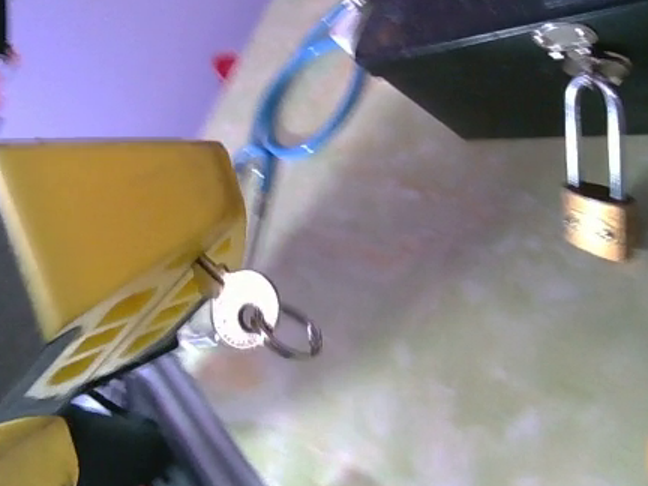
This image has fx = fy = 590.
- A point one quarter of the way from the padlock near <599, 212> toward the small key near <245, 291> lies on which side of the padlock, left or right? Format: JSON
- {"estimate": "left"}
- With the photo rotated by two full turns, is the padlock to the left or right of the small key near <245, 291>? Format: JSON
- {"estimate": "right"}
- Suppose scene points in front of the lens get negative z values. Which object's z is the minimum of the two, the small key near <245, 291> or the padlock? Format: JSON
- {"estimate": "the padlock"}
